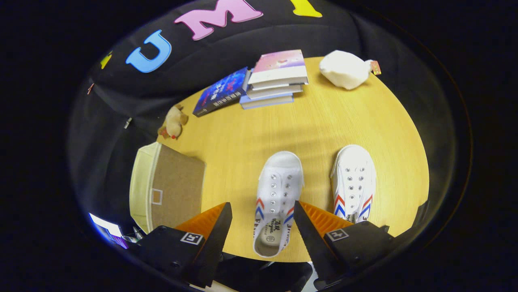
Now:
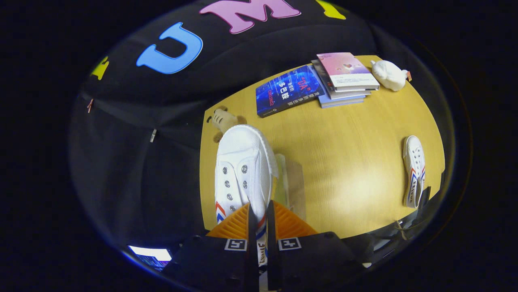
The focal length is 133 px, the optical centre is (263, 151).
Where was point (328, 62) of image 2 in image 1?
[264, 61]
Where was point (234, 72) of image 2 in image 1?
[195, 74]
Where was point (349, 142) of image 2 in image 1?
[253, 146]
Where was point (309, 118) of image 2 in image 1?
[228, 120]
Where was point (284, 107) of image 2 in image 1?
[212, 108]
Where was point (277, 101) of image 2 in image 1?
[207, 102]
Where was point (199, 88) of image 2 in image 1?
[167, 86]
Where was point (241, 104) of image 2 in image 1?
[191, 104]
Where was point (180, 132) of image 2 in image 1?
[150, 124]
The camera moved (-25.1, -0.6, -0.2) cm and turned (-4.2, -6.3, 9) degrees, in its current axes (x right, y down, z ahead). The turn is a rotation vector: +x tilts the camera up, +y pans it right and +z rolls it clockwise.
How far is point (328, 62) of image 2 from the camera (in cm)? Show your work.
In image 1: (264, 61)
Lens distortion: too large to triangulate
Depth ≈ 33.5 cm
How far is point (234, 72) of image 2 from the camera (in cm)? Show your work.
In image 1: (195, 74)
Lens distortion: too large to triangulate
Depth ≈ 57.7 cm
